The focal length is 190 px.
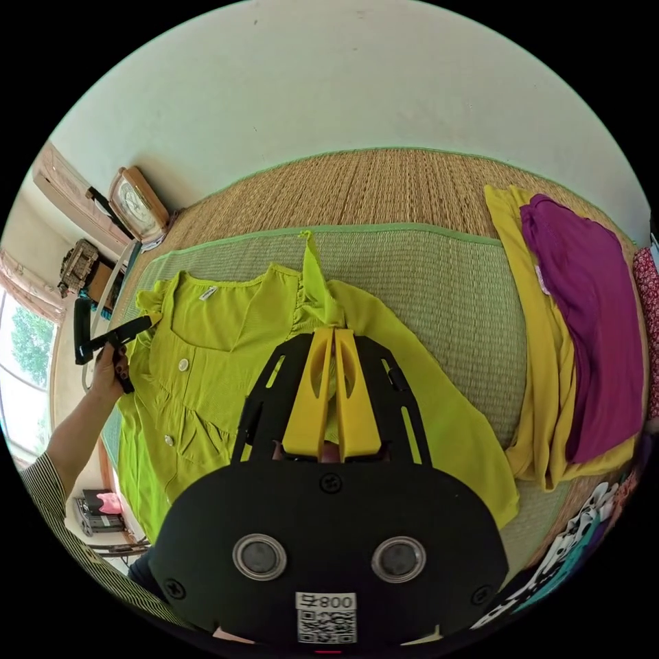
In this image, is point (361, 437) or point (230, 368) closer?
point (361, 437)

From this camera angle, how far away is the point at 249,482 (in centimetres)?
4.3

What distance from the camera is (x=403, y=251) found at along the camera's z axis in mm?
200

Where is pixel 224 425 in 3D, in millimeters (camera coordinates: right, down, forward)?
(-130, 109, 199)

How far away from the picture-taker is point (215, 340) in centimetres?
24.6

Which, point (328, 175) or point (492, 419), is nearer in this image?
point (492, 419)

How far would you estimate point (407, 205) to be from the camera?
0.730ft

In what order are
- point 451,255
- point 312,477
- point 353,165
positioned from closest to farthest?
point 312,477 < point 451,255 < point 353,165

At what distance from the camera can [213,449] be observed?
0.194 meters

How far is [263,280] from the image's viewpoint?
244 mm

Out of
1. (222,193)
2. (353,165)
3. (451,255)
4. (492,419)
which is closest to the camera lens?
(492,419)

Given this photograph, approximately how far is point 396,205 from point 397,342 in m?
0.204

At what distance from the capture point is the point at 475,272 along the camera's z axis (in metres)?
0.171

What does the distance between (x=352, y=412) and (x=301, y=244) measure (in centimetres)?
24.7

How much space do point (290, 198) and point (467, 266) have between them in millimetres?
319

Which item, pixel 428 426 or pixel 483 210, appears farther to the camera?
pixel 483 210

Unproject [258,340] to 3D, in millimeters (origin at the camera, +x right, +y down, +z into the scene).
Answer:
(-87, 6, 219)

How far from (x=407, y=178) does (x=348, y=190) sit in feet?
0.338

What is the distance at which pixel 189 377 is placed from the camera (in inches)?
9.51

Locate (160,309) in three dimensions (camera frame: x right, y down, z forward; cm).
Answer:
(-36.9, -5.8, 31.4)

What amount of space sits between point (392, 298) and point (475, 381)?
114 mm

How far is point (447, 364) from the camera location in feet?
0.509

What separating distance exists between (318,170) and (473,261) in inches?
13.50
